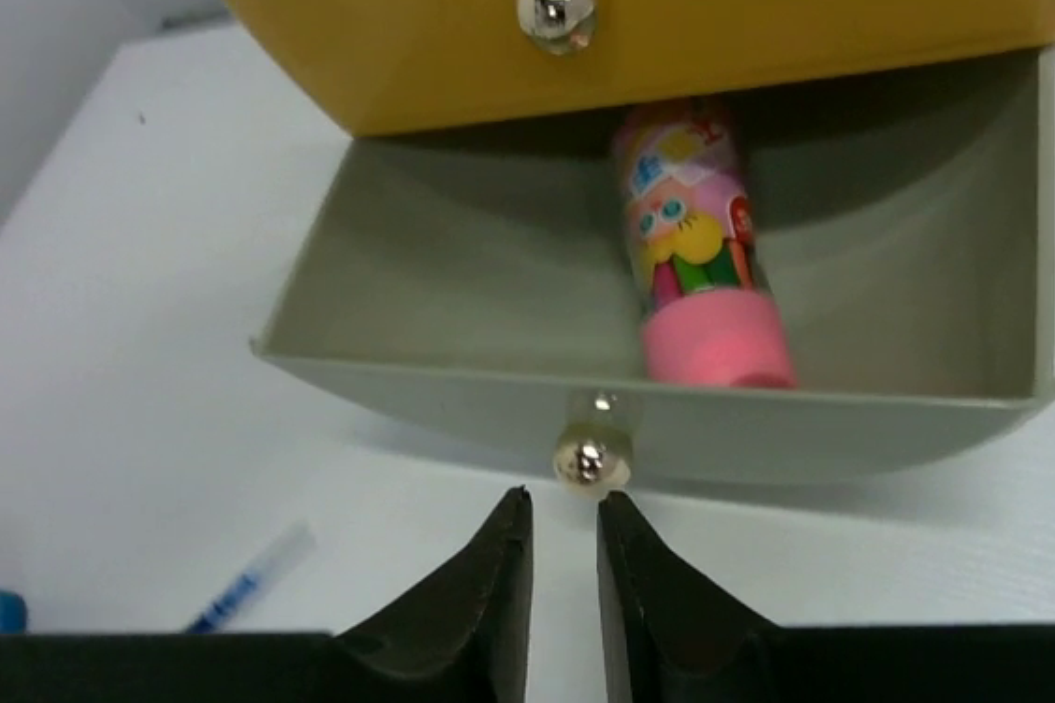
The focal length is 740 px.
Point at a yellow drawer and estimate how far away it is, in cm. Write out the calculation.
Location: (404, 40)
Edge pixels: (259, 40), (1054, 40)
Size in pixels = 1054 - 259 = 795 px
Actual size ≈ 22.3 cm
Depth = focal length · actual size / size in pixels = 740 · 22.3 / 795 = 20.8 cm
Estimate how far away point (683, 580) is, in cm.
9.6
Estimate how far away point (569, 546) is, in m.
0.265
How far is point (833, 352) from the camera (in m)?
0.224
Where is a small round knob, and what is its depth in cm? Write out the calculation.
Location: (554, 2)
Edge pixels: (517, 8), (595, 8)
Size in pixels = 595 - 517 = 78 px
Actual size ≈ 1.9 cm
Depth = focal length · actual size / size in pixels = 740 · 1.9 / 78 = 18.0 cm
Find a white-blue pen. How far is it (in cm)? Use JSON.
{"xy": [289, 548], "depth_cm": 31.8}
